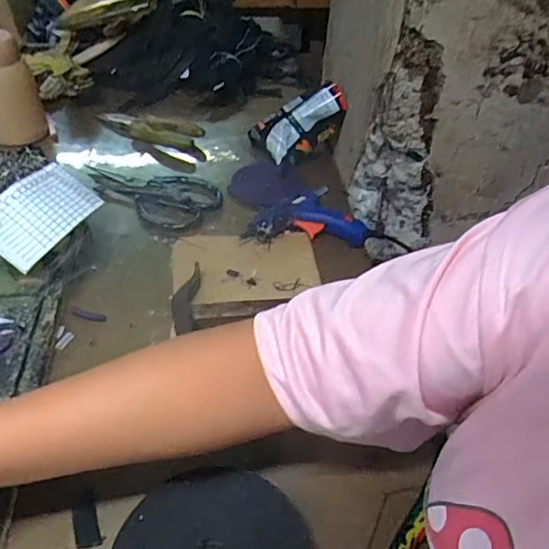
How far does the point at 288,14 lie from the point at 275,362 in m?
1.053

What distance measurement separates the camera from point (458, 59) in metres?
0.480

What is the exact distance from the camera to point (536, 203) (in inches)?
10.10

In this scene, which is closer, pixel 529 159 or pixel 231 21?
pixel 529 159

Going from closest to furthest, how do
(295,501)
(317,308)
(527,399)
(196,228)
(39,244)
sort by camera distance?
(527,399) < (317,308) < (295,501) < (39,244) < (196,228)

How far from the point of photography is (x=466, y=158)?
548mm

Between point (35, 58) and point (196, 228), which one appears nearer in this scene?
point (196, 228)

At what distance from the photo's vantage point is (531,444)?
242 millimetres

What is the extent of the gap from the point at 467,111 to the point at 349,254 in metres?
0.193

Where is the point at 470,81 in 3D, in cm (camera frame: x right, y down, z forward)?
(18.3, -18.0, 49.5)

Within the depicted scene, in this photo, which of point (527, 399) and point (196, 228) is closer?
point (527, 399)

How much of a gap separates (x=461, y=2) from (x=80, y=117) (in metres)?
0.572

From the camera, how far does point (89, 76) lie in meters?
0.800

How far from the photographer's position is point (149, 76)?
86.3 centimetres

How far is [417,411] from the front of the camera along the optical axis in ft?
0.928

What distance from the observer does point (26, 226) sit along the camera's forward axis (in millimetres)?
466

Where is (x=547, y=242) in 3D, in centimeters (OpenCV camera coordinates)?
(12.2, -1.4, 23.6)

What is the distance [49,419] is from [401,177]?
443 millimetres

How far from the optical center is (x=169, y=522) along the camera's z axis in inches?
13.96

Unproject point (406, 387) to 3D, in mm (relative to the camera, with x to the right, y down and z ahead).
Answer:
(68, 58, 272)

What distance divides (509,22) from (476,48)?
3.2 centimetres

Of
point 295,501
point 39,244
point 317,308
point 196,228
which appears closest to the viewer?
point 317,308

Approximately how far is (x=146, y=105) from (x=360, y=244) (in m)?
0.465
